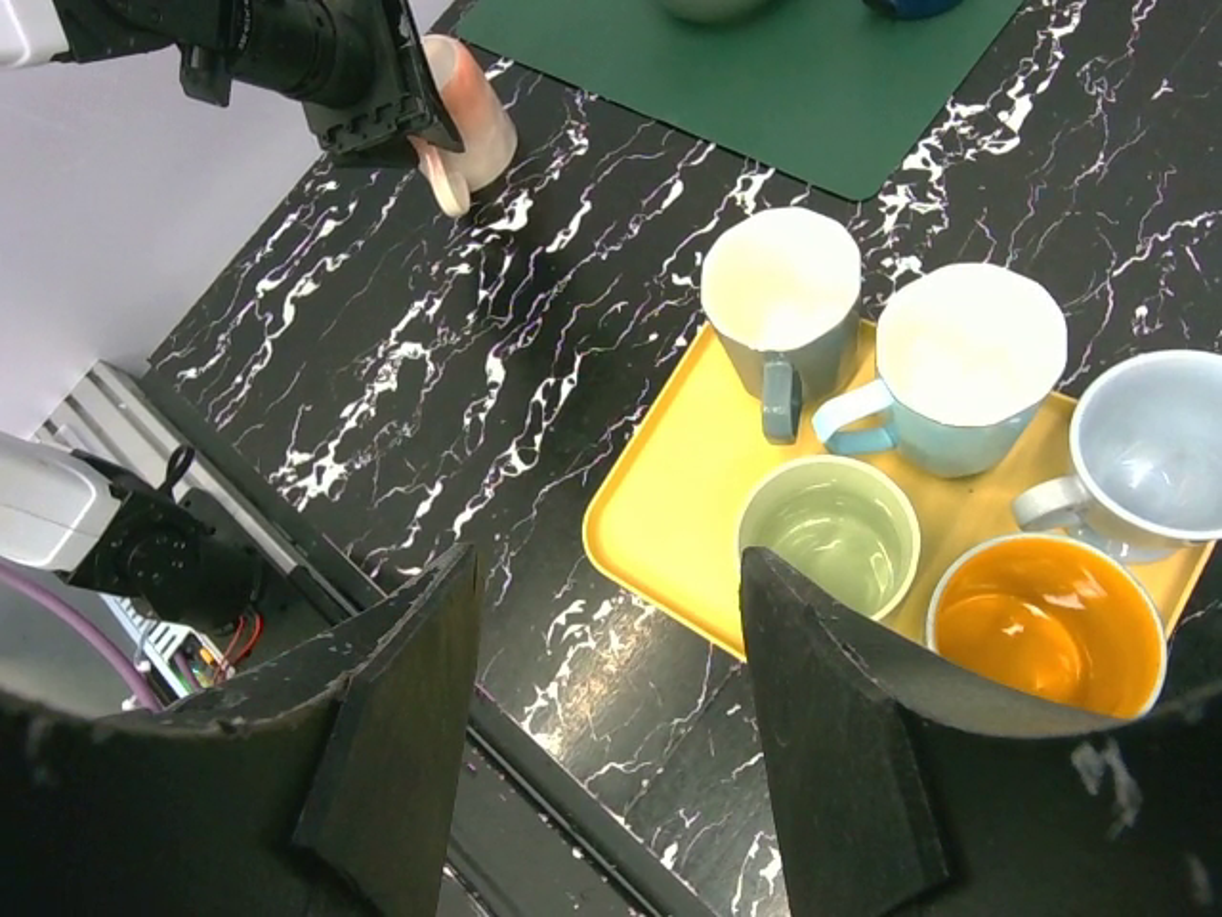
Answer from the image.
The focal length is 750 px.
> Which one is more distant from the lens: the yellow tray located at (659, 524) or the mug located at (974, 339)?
The yellow tray.
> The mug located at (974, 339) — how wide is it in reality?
7.9cm.
